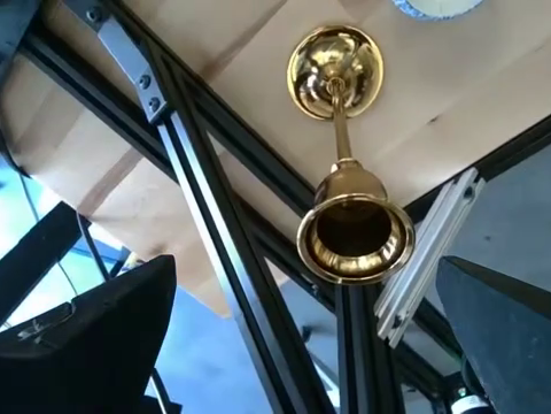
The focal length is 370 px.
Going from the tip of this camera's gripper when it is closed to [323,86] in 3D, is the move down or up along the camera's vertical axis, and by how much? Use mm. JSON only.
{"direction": "up", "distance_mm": 105}

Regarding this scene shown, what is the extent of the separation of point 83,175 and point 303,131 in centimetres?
20.2

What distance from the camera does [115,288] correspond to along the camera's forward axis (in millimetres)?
80

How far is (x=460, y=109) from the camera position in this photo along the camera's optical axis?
27.6cm

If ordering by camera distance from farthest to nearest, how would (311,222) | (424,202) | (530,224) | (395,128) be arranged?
(530,224)
(424,202)
(395,128)
(311,222)

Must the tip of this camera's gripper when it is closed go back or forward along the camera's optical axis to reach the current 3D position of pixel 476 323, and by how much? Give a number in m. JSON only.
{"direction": "back", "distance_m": 0.023}

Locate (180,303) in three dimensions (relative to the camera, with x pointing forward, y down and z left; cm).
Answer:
(157.3, 40.8, 40.4)

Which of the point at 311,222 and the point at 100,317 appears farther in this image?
the point at 311,222

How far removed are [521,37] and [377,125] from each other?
10.6 cm

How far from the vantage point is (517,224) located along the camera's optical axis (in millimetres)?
1288

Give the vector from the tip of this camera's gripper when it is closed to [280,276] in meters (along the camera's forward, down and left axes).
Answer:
(0.249, 0.047, 0.004)

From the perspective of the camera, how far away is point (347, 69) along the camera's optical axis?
25.8 centimetres

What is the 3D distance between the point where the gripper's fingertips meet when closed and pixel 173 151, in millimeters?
147

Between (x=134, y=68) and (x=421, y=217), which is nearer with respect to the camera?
(x=134, y=68)

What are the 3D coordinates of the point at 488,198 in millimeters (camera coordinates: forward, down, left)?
(1238, -29, -708)

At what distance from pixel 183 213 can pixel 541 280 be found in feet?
5.131

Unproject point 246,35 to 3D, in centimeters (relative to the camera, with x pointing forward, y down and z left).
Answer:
(25.9, -12.0, 2.1)

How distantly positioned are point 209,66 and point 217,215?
0.423ft

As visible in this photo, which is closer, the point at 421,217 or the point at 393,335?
the point at 393,335

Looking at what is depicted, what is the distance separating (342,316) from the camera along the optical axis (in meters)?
0.266

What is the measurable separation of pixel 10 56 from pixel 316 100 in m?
0.218

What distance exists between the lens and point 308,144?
11.84 inches

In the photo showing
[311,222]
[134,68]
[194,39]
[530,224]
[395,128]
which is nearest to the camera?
[311,222]

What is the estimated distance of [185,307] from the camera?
158.5 centimetres

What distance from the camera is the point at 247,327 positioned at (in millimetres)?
191

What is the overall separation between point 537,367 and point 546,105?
0.880ft

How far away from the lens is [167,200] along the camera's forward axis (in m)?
0.340
